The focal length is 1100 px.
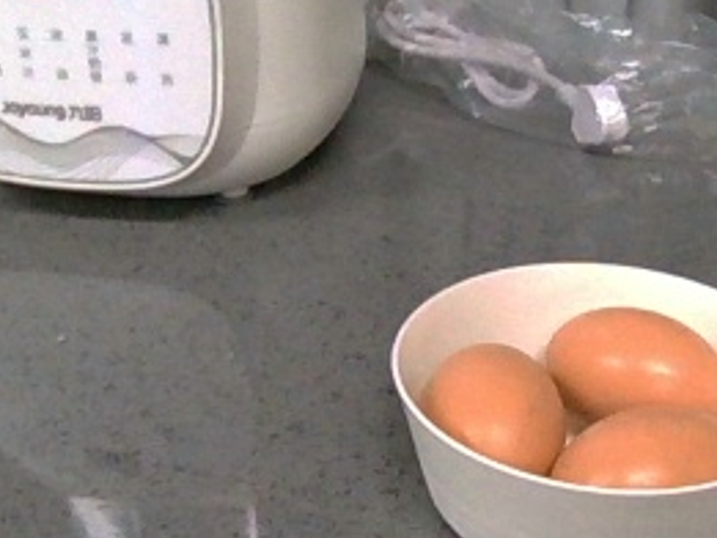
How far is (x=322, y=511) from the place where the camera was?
0.322 m

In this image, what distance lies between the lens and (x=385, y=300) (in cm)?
43.6

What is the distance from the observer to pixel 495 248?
47.9 centimetres

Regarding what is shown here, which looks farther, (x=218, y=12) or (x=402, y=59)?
(x=402, y=59)

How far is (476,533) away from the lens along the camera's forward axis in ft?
0.957

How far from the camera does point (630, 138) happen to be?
0.571 meters

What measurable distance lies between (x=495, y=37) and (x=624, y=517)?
42.1 centimetres

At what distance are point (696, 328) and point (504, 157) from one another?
0.248 meters

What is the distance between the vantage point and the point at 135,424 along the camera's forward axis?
14.32 inches

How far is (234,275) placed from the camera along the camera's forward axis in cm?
45.7

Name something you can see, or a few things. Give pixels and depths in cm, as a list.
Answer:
- bowl (605, 528): 26.4 cm

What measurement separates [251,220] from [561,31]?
0.207 metres

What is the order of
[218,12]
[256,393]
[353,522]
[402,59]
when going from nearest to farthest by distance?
[353,522]
[256,393]
[218,12]
[402,59]

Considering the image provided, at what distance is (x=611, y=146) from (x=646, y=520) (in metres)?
0.344

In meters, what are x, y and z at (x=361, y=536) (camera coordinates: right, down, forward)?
(0.001, 0.077, 0.312)

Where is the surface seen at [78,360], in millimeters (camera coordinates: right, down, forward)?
(-101, 34, 400)

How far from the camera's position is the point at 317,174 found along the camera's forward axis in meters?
0.554

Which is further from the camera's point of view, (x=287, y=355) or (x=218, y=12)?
(x=218, y=12)
